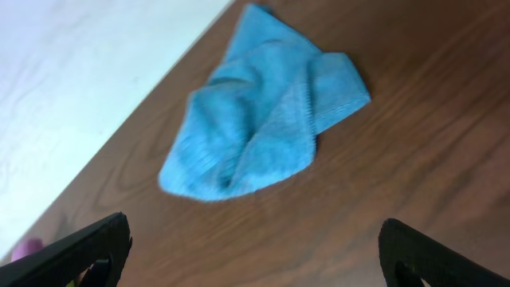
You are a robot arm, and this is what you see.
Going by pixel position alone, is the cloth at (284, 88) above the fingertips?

yes

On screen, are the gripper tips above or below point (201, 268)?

above

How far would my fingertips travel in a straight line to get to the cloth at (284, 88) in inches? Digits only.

8.1

